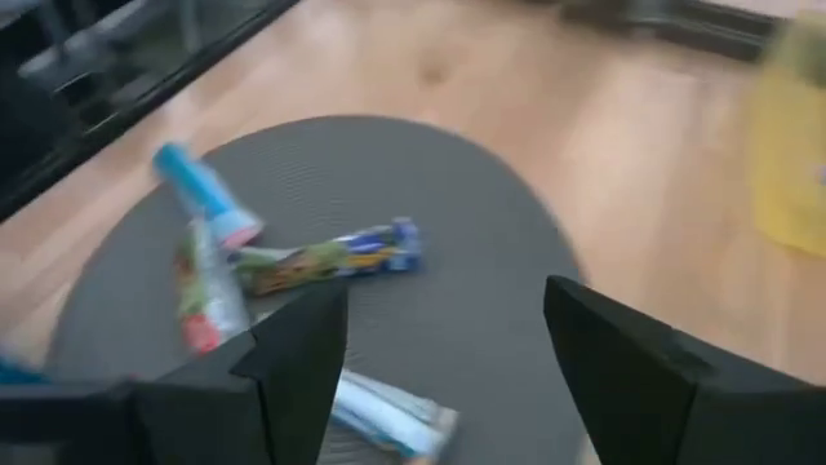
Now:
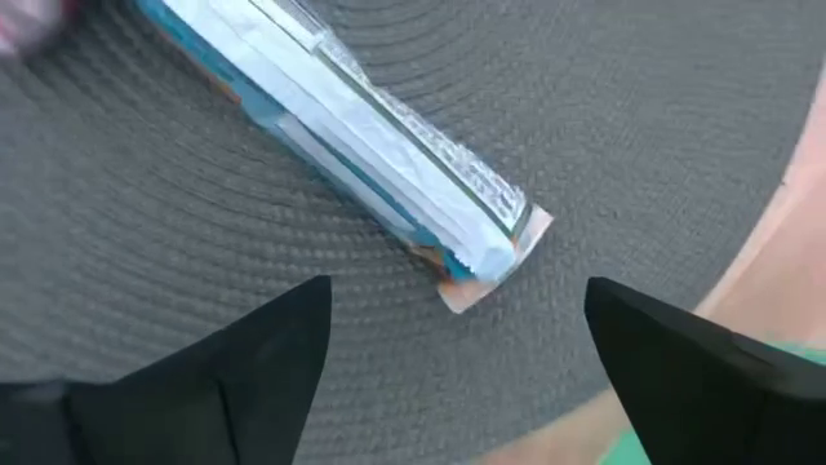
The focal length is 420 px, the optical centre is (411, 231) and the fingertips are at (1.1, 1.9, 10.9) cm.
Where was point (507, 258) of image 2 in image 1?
[433, 438]
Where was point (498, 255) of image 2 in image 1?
[426, 437]
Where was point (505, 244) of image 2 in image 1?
[428, 430]
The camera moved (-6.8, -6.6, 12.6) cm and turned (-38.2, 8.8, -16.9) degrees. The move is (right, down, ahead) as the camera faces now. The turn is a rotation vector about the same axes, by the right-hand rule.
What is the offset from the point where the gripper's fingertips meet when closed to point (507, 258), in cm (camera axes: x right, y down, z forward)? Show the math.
Same point in image 1: (433, 438)
Lens distortion: small
With the camera's turn undone = (433, 438) rotated by (38.2, -8.8, 16.9) degrees = (351, 134)
Parallax in x = 351 - 507 = -156 px
Pixels from centre = 351 - 411 = -60 px
Depth = (focal length · move right - pixels from centre · move ahead) / parallax = (420 · (-6.8) - (-60) · 12.6) / (-156) = (-2856 - (-756)) / (-156) = -2100 / (-156) = 13.5 cm
Right of the camera = (x - centre x) · depth / focal length = (507 - 411) · 13.5 / 420 = 3.1 cm
Down from the camera = (y - centre y) · depth / focal length = (258 - 231) · 13.5 / 420 = 0.9 cm
From the fingertips = (right, down, depth) - fingertips = (3.1, 0.9, 13.5) - (1.1, 1.9, 10.9) = (2.0, -1.0, 2.6) cm
Between the fingers? no
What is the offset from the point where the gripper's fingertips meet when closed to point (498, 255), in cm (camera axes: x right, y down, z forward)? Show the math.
Same point in image 1: (426, 437)
Lens distortion: small
With the camera's turn undone = (426, 437) rotated by (38.2, -8.8, 16.9) degrees = (345, 131)
Parallax in x = 345 - 498 = -153 px
Pixels from centre = 345 - 411 = -66 px
Depth = (focal length · move right - pixels from centre · move ahead) / parallax = (420 · (-6.8) - (-66) · 12.6) / (-153) = (-2856 - (-831.6)) / (-153) = -2024.4 / (-153) = 13.2 cm
Right of the camera = (x - centre x) · depth / focal length = (498 - 411) · 13.2 / 420 = 2.7 cm
Down from the camera = (y - centre y) · depth / focal length = (255 - 231) · 13.2 / 420 = 0.8 cm
From the fingertips = (right, down, depth) - fingertips = (2.7, 0.8, 13.2) - (1.1, 1.9, 10.9) = (1.6, -1.1, 2.3) cm
Between the fingers? no
